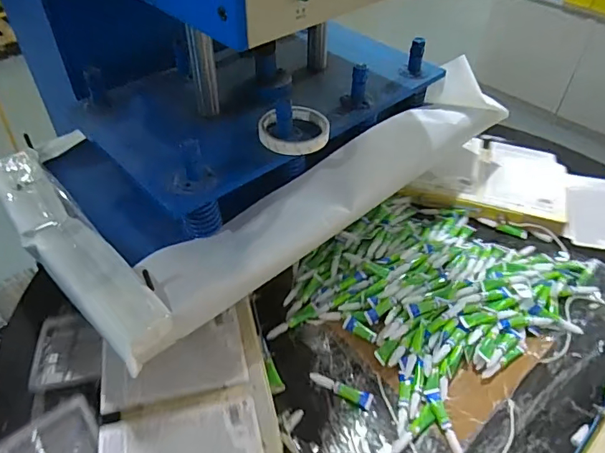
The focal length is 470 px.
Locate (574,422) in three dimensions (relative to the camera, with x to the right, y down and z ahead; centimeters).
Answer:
(33.7, 24.4, 58.5)

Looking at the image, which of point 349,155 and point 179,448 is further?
point 349,155

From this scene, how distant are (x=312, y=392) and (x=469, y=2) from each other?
2.428m

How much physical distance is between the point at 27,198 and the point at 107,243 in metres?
0.155

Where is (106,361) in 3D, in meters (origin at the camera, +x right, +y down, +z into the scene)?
(-0.236, 0.163, 0.573)

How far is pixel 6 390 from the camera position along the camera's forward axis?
59.6cm

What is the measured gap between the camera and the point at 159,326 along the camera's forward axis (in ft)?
1.618

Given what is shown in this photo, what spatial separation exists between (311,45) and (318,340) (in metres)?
0.434

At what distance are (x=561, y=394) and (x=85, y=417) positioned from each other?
1.930ft

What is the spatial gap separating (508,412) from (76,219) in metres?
0.583

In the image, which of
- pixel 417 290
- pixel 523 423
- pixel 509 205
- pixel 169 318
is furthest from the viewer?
pixel 509 205

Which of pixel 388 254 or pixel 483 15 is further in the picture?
pixel 483 15

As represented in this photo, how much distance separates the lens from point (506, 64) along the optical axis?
2.527 m

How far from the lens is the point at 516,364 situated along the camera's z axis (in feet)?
2.068

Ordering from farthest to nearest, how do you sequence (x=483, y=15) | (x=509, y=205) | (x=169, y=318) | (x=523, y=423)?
(x=483, y=15) → (x=509, y=205) → (x=523, y=423) → (x=169, y=318)

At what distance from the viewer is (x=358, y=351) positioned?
0.638m

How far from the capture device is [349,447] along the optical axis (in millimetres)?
557

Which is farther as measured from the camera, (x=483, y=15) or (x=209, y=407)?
(x=483, y=15)

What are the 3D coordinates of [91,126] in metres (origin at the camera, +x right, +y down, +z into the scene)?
(-0.277, -0.131, 0.621)

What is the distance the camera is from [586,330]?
67.9 centimetres

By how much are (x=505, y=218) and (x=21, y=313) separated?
2.516 feet

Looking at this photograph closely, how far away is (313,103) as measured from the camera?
26.90 inches

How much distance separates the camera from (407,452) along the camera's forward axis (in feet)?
1.818
